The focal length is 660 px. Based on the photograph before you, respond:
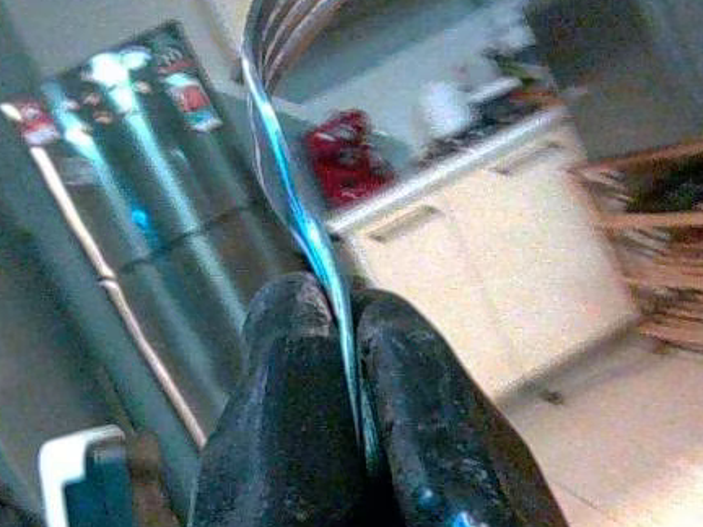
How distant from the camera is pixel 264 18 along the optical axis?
110 mm

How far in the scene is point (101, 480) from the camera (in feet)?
0.671

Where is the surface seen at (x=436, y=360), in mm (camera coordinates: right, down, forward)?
(9, 11, 74)

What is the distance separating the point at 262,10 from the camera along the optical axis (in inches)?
4.26

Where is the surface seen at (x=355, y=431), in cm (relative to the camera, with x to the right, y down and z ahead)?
(0.0, 1.7, 6.9)

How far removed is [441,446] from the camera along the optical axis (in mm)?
64

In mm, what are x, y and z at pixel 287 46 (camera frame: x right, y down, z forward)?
(-12, -39, 117)

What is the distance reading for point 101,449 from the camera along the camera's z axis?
21.0 centimetres

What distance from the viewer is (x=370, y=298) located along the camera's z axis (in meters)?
0.087

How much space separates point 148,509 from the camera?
213mm

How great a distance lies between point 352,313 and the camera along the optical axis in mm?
84

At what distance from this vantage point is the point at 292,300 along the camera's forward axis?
3.28 inches
